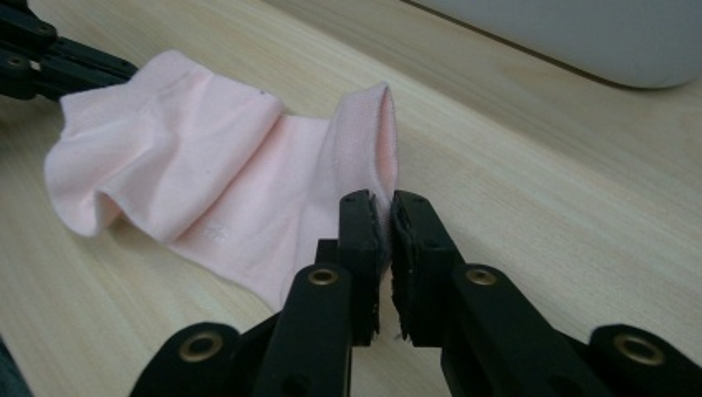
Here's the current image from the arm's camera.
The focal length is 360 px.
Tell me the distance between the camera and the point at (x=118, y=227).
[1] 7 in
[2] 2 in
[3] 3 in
[1] 7 in
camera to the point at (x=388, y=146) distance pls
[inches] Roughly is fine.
4 in
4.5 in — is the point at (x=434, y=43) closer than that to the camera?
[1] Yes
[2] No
[2] No
